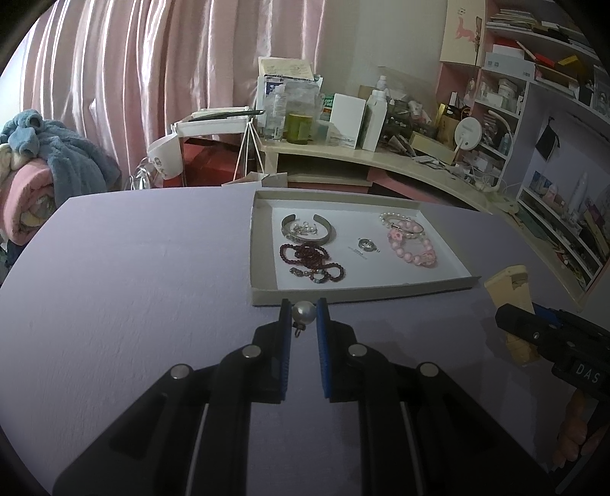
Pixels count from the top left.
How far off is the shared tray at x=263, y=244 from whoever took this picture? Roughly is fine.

282 mm

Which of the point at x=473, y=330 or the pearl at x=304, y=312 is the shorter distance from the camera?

The pearl at x=304, y=312

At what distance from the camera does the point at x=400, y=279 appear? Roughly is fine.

270 mm

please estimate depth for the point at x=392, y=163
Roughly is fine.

730 mm

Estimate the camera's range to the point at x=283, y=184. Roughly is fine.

690 mm

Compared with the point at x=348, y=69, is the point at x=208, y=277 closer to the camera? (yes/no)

Yes

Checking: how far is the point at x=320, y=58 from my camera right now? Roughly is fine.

722 mm

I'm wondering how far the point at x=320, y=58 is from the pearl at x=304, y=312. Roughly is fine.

1016 mm

